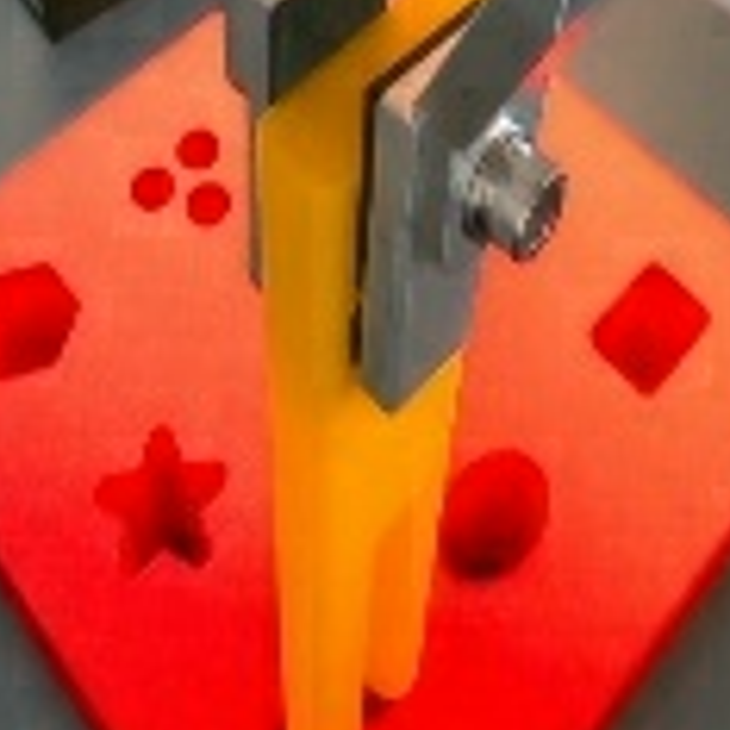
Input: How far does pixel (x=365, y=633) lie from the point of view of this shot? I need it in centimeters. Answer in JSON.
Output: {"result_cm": 19.9}
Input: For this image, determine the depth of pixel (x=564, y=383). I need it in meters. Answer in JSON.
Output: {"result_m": 0.301}
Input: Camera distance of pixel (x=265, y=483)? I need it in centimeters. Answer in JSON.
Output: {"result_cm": 28.0}
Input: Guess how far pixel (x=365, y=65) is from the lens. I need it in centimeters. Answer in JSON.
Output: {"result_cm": 13.1}
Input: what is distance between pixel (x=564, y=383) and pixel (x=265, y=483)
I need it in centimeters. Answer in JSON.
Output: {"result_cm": 9.4}
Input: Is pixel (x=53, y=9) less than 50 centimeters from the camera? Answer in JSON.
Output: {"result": true}
